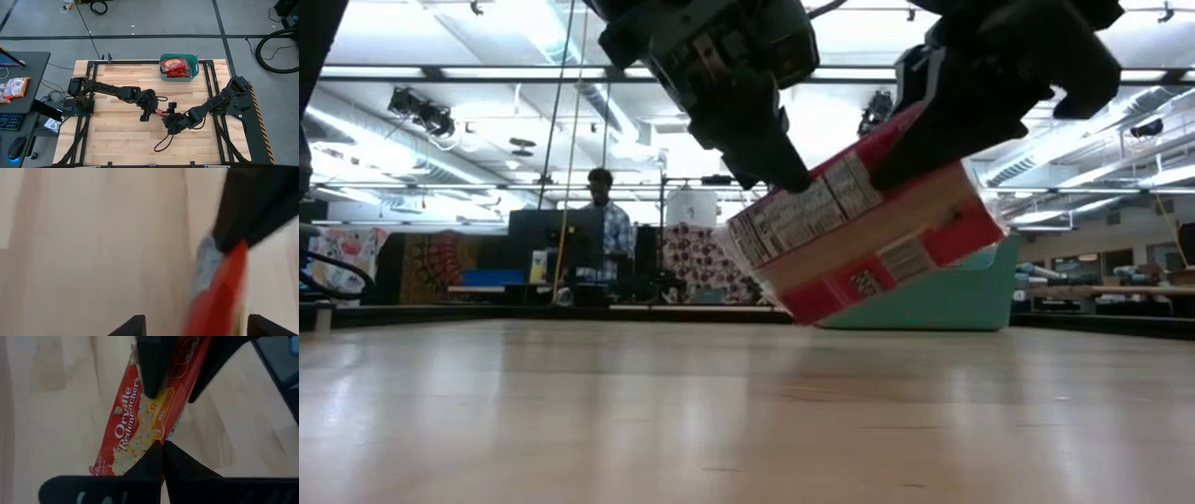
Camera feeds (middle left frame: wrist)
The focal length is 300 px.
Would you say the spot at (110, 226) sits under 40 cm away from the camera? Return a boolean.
true
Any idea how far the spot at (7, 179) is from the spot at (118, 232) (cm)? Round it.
about 9 cm
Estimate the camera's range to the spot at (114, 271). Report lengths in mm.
about 226 mm
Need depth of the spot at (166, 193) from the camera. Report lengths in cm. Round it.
about 28 cm
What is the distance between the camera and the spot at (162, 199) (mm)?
about 273 mm
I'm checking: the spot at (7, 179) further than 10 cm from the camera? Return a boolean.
true
